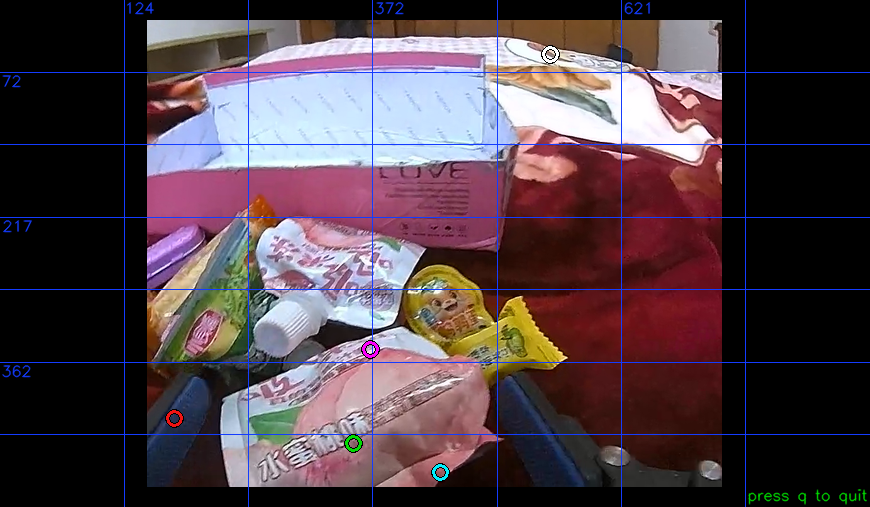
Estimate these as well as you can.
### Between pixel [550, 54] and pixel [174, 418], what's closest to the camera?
pixel [174, 418]

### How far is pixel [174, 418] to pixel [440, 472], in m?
about 0.069 metres

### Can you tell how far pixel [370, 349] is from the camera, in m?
about 0.113 metres

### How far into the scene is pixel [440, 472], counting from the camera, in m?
about 0.087 metres

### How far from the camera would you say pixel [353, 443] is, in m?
about 0.085 metres

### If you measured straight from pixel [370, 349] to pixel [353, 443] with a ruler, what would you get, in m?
about 0.033 metres

